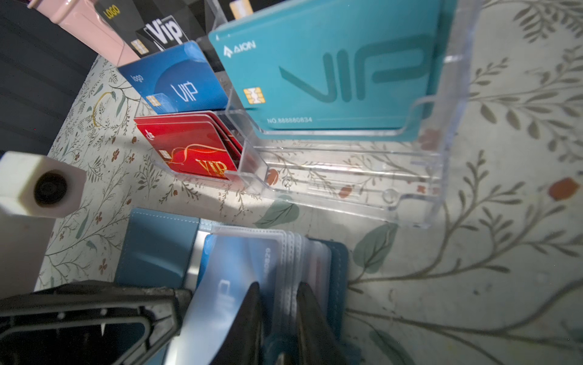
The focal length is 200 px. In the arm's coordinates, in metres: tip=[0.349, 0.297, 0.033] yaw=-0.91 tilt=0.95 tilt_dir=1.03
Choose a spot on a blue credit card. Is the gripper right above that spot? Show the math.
Blue credit card: pixel (240, 268)
Where the gripper would land: (278, 295)
Error right in the image ≈ -0.021 m
Error up in the image ≈ 0.010 m
Image right, in the arm's axes = (cos(yaw), sin(yaw)) = (cos(-0.91), sin(-0.91)) = (0.614, -0.790)
Image up, in the arm's axes = (-sin(yaw), cos(yaw)) = (0.790, 0.614)
Move = error right · image right + error up · image up = -0.021 · (0.614, -0.790) + 0.010 · (0.790, 0.614) = (-0.005, 0.023) m
New position = tip + move = (0.349, 0.297) + (-0.005, 0.023) = (0.344, 0.320) m
Length of the move = √((-0.005)² + 0.023²) = 0.024 m
Lined up (within 0.02 m)? 0.024 ≥ 0.02, so no
